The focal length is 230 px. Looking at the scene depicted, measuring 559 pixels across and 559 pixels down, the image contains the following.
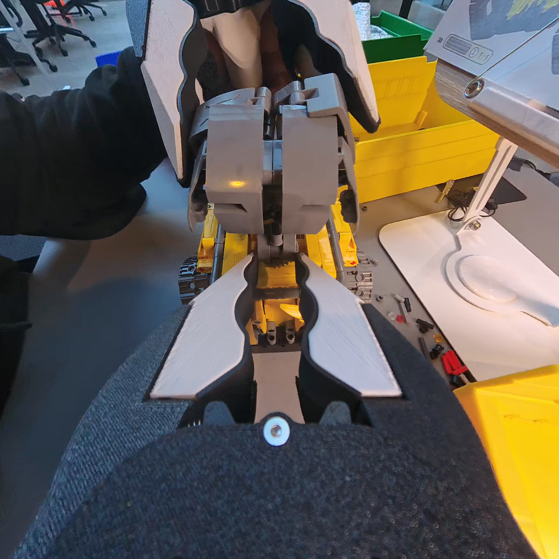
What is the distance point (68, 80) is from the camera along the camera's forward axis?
2.43 m

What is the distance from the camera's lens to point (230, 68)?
155mm

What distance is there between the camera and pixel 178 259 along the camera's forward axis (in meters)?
0.30

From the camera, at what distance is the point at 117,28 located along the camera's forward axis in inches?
134.52

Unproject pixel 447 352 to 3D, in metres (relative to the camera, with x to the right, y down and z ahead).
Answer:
(0.166, 0.072, 0.231)

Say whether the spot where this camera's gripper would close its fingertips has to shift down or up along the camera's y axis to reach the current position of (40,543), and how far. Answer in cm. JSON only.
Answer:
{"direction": "down", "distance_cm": 6.0}

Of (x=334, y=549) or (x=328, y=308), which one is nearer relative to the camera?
(x=334, y=549)

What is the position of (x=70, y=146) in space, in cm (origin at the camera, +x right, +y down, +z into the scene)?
(-22.7, -14.4, 25.5)

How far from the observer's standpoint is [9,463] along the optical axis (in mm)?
191

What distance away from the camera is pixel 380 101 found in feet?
1.41

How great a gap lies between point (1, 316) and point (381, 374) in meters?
0.37

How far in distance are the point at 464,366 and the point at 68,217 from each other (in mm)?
478

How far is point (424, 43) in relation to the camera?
19.18 inches

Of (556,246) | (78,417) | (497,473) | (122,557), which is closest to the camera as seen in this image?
(122,557)

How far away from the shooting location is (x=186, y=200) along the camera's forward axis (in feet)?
1.20

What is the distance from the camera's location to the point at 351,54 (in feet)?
0.36

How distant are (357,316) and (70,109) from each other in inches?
13.77

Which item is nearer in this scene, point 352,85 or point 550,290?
point 352,85

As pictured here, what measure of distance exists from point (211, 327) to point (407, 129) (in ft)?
1.85

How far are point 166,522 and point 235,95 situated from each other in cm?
14.8

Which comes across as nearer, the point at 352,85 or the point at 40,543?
the point at 40,543

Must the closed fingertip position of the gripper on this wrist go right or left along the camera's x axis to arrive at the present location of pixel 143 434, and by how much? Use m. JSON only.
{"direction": "left", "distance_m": 0.032}

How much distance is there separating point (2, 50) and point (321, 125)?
14.816ft

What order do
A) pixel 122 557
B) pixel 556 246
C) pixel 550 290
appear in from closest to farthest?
pixel 122 557 → pixel 550 290 → pixel 556 246

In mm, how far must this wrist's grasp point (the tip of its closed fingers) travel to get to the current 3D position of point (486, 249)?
296

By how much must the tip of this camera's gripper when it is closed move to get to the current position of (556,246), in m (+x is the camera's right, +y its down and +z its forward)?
(0.354, -0.028, 0.147)

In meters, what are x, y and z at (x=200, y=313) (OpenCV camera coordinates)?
(-0.030, 0.013, 0.090)
